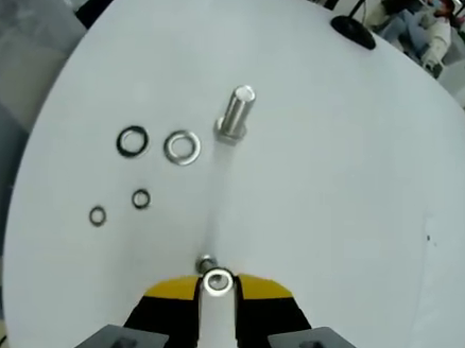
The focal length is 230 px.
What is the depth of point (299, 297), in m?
0.189
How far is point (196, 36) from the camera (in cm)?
26.5
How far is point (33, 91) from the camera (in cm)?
22.1
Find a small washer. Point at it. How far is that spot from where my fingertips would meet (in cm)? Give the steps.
Where the fingertips would meet: pixel (217, 280), depth ~ 12.5 cm
Small washer: pixel (177, 159), depth ~ 21.3 cm
Forward = object depth - fingertip depth = 21.3 - 12.5 = 8.8 cm
Right of the fingertips ~ -3.5 cm
Down from the fingertips ~ -7.9 cm
Distance = sqrt(forward**2 + right**2 + down**2) = sqrt(8.8**2 + (-3.5)**2 + (-7.9)**2) = 12.3 cm
